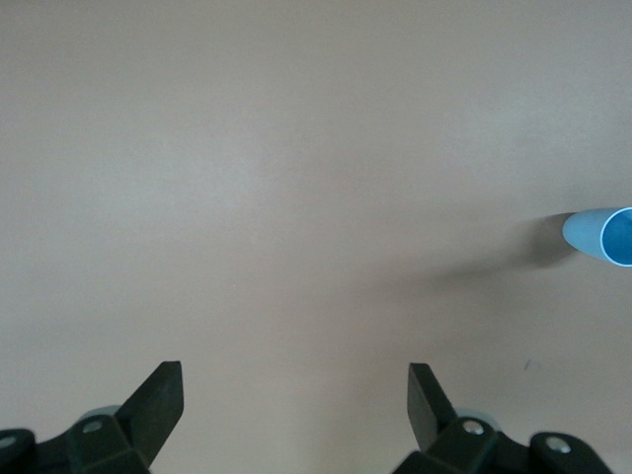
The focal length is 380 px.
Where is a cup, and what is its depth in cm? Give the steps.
Location: (600, 237)
Edge pixels: (596, 209), (596, 258)
Apparent size = 258 − 209 = 49 px
True size ≈ 7.0 cm
Distance = focal length × true size ÷ apparent size = 380 × 7.0 ÷ 49 = 54.3 cm
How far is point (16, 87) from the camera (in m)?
0.591
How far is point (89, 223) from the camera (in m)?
0.616
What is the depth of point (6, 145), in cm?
60.3
